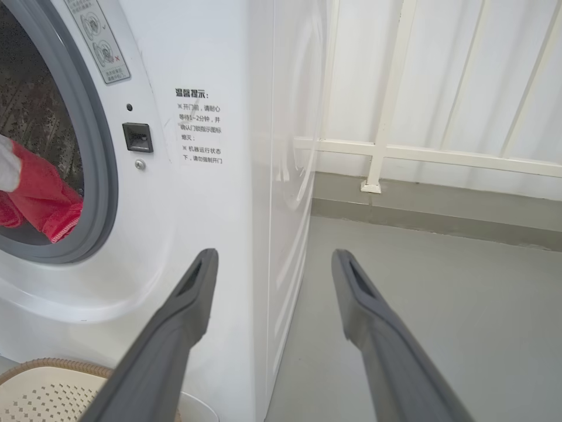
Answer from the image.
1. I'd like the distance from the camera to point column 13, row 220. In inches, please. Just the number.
12.2
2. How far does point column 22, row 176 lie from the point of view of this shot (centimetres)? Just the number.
27.4
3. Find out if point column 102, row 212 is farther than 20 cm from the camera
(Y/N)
Y
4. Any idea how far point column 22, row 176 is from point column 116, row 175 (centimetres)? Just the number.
11.9
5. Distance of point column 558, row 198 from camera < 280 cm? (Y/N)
Y
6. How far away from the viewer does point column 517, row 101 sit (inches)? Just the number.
39.2
